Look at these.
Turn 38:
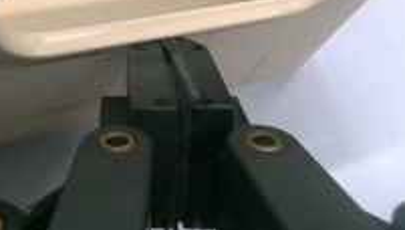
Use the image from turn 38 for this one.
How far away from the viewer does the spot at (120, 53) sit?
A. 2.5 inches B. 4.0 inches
B.

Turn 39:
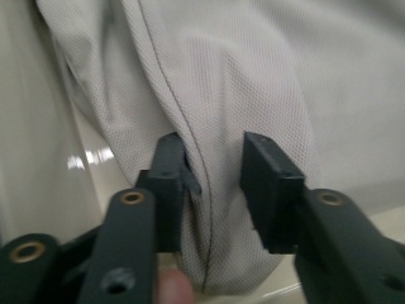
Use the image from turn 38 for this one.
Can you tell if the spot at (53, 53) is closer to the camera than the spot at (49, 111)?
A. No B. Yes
B.

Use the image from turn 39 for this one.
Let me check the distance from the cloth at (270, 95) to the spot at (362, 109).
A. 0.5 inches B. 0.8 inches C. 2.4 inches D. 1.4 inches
C.

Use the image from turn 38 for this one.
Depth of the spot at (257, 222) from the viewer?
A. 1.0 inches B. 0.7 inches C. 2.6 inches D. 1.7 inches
C.

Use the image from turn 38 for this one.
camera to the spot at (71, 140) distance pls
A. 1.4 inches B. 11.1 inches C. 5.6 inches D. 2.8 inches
C.

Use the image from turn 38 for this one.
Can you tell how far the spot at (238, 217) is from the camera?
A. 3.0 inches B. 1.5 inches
A.

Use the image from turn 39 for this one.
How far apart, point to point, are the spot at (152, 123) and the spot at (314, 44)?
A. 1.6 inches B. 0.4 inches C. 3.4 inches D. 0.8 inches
C.

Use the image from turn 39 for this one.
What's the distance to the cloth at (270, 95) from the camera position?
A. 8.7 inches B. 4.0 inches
B.

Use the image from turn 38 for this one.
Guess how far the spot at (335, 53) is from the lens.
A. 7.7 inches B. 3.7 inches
A.

